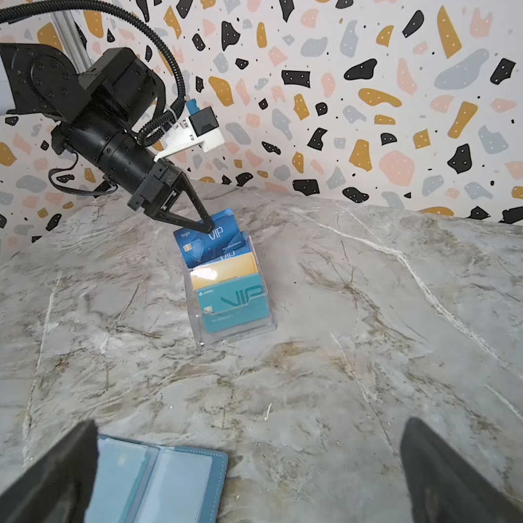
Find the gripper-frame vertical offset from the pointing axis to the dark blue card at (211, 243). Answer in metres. In the end effector's frame, the vertical correction needed to align with the dark blue card at (211, 243) is 0.110 m down.
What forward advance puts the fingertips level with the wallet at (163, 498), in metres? 0.109 m.
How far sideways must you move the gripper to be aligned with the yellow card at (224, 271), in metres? Roughly 0.030 m to the left for the yellow card at (224, 271).
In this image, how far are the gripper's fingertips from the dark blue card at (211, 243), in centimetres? About 36.4 cm from the dark blue card at (211, 243).
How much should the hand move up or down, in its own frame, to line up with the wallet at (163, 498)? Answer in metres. The gripper's vertical error to the wallet at (163, 498), expressed in its own frame, is 0.232 m down.
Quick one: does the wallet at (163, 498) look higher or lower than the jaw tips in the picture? In the picture, the wallet at (163, 498) appears lower than the jaw tips.
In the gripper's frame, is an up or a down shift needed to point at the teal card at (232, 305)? To aim directly at the teal card at (232, 305), the end effector must shift, in its own frame, down.
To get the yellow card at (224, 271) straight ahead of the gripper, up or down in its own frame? To aim directly at the yellow card at (224, 271), the end effector must shift, in its own frame, down.
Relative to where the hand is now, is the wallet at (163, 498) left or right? Left, as far as I can tell.
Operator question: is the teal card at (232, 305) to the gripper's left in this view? yes
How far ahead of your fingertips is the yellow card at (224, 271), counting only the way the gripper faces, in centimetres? The yellow card at (224, 271): 32.1 cm.
